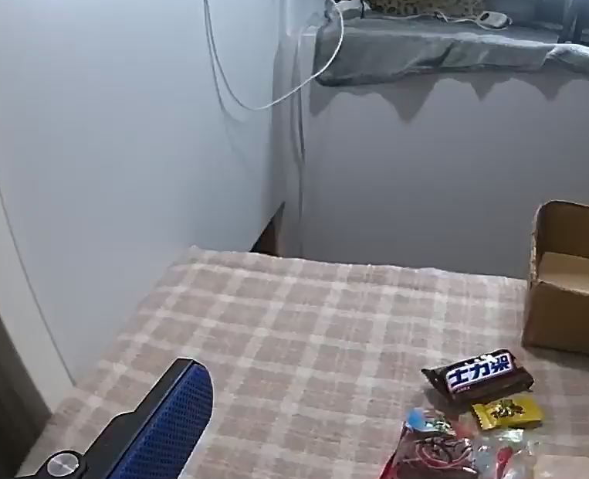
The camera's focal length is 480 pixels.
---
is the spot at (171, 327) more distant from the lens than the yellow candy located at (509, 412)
Yep.
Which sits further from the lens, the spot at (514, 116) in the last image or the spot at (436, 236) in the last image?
spot at (436, 236) in the last image
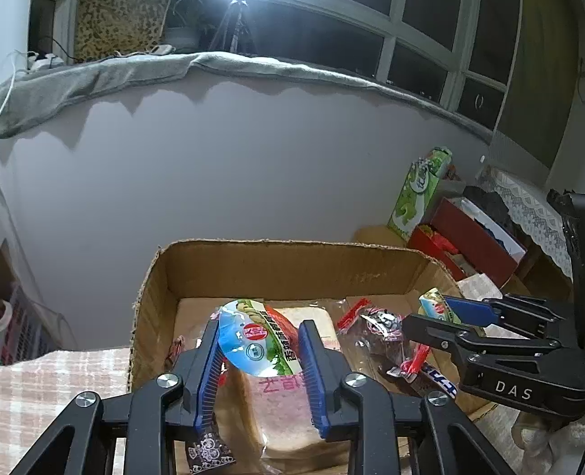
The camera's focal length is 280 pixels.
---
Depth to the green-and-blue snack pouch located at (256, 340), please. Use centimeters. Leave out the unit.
10.3
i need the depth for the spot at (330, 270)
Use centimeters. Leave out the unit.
24.8
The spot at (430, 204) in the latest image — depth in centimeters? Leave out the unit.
76.8
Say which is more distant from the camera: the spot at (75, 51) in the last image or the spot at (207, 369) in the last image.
spot at (75, 51) in the last image
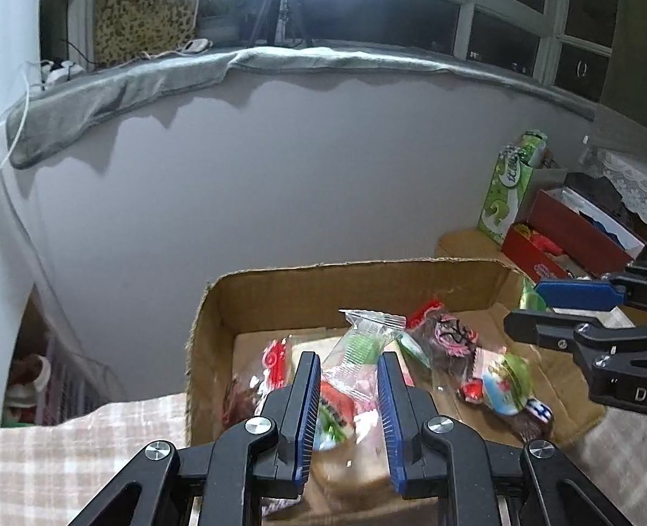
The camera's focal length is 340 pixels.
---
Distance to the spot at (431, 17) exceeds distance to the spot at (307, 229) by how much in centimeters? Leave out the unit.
47.2
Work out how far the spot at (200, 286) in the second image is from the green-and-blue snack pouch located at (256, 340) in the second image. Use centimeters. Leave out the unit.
13.8
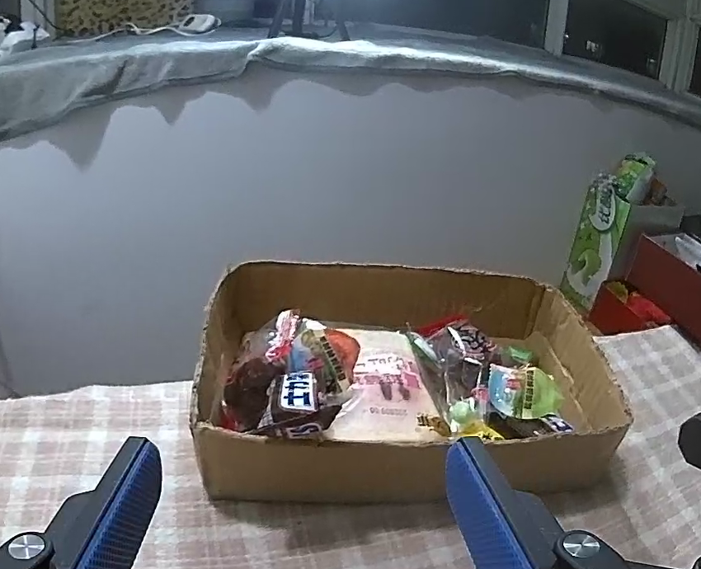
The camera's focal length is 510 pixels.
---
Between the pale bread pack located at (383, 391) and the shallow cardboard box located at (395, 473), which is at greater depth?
pale bread pack
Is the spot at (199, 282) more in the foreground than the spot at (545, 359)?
Nope.
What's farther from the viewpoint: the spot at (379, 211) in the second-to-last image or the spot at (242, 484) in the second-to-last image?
spot at (379, 211) in the second-to-last image
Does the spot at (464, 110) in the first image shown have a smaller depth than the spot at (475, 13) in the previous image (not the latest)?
Yep.
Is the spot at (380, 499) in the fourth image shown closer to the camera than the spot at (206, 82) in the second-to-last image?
Yep.
